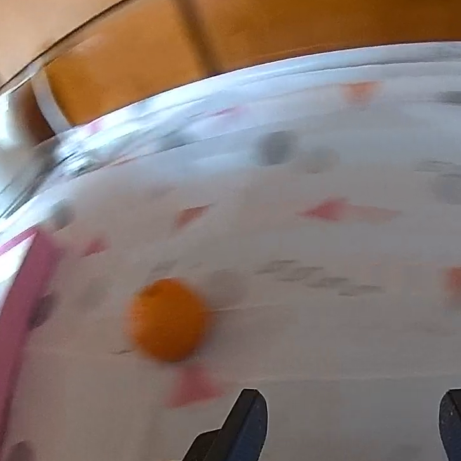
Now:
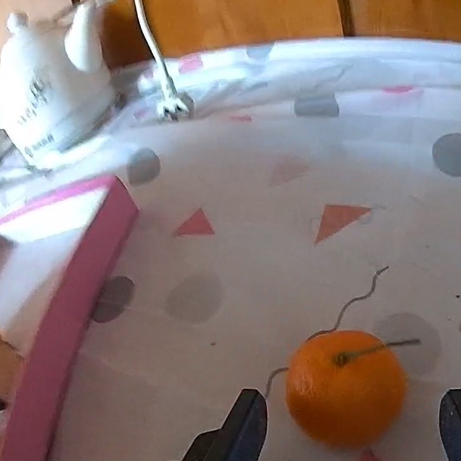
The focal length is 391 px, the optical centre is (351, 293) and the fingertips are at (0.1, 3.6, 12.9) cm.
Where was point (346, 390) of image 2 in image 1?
[158, 315]
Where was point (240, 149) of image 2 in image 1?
[123, 185]
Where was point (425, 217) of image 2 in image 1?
[248, 200]
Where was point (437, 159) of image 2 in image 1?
[258, 156]
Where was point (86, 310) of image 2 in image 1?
[25, 321]
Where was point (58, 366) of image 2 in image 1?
[7, 361]
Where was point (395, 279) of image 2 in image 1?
[222, 248]
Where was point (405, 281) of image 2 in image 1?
[229, 247]
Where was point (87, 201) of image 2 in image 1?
[19, 248]
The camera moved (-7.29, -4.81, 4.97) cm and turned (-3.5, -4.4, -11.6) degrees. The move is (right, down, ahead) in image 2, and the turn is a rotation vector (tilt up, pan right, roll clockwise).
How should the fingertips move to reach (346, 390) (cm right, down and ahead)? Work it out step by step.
Match in image 1: (158, 315)
Lens distortion: too large to triangulate
Estimated depth: about 11.8 cm
Right of the camera = (x - centre x) * depth / focal length = (346 - 351) * 11.8 / 391 = -0.2 cm
Down from the camera = (y - centre y) * depth / focal length = (390 - 293) * 11.8 / 391 = 2.9 cm
From the fingertips = (right, down, depth) - fingertips = (-0.2, 2.9, 11.8) - (0.1, 3.6, 12.9) = (-0.3, -0.7, -1.1) cm
If I closed now, would that point be between the fingertips? yes
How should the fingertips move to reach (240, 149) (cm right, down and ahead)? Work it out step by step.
Match in image 1: (123, 185)
Lens distortion: too large to triangulate
Estimated depth: about 23.9 cm
Right of the camera: about -7.3 cm
Down from the camera: about -9.5 cm
From the fingertips = (right, down, depth) - fingertips = (-7.3, -9.5, 23.9) - (0.1, 3.6, 12.9) = (-7.4, -13.1, 11.0) cm
If I closed now, would that point be between the fingertips? no
